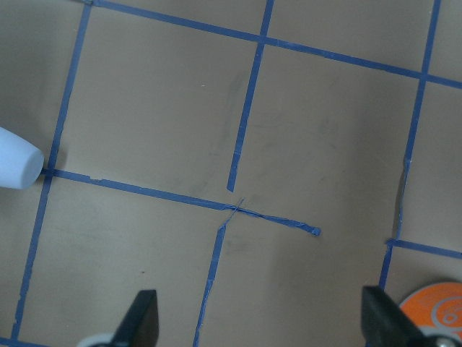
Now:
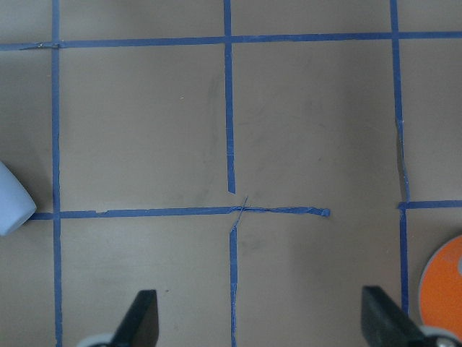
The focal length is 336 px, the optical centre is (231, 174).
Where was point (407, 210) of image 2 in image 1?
[394, 247]
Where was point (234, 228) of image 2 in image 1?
[223, 225]
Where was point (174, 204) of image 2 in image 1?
[170, 188]
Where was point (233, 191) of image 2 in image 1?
[231, 190]
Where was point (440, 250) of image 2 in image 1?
[416, 293]
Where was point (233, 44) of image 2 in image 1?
[266, 45]
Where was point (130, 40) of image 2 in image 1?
[165, 15]
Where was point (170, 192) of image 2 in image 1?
[168, 176]
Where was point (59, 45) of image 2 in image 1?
[93, 3]
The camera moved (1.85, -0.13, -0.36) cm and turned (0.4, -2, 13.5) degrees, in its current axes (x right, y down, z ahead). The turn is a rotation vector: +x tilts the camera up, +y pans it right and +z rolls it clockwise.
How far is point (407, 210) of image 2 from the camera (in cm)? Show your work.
Match in image 1: (394, 247)
Lens distortion: small
Corrected for the turn = (394, 247) rotated by (-0.4, 2, -13.5) degrees = (422, 209)
Parallax in x = 422 − 407 = 15 px
Pixels from centre = 422 − 231 = 191 px
Depth = (focal length × move right − pixels from centre × move ahead) ÷ parallax = (336 × 1.85 − 191 × (-0.36)) ÷ 15 = (621.6 − (-68.76)) ÷ 15 = 690.36 ÷ 15 = 46.0 cm
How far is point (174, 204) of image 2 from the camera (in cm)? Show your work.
Match in image 1: (170, 188)
Lens distortion: small
Corrected for the turn = (170, 188) rotated by (-0.4, 2, -13.5) degrees = (187, 203)
Parallax in x = 187 − 174 = 13 px
Pixels from centre = 187 − 231 = -44 px
Depth = (focal length × move right − pixels from centre × move ahead) ÷ parallax = (336 × 1.85 − (-44) × (-0.36)) ÷ 13 = (621.6 − 15.84) ÷ 13 = 605.76 ÷ 13 = 46.6 cm
